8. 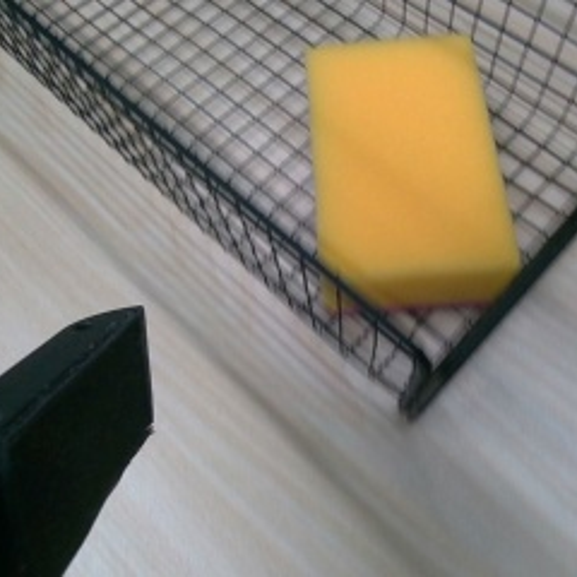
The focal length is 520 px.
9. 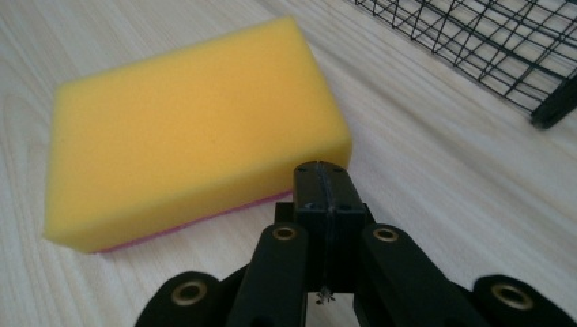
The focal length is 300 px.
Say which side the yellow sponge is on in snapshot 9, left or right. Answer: Left
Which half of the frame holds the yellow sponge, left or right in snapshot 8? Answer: Right
